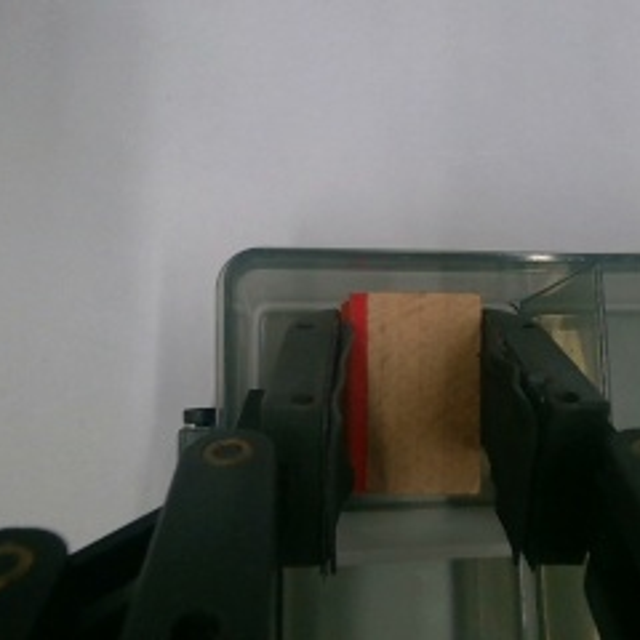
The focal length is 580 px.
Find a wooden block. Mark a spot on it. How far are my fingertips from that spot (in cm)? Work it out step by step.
Where the fingertips would meet: pixel (407, 353), depth ≈ 11.2 cm
Wooden block: pixel (420, 393), depth ≈ 8.6 cm
Ahead = object depth − fingertip depth = 8.6 − 11.2 = -2.6 cm
Right of the fingertips ≈ 0.0 cm
Down from the fingertips ≈ 0.4 cm
Distance = √(ahead² + right² + down²) = √((-2.6)² + 0.0² + 0.4²) = 2.6 cm
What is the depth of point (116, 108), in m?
0.139
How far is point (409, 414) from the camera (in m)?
0.086
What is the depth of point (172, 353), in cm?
13.3
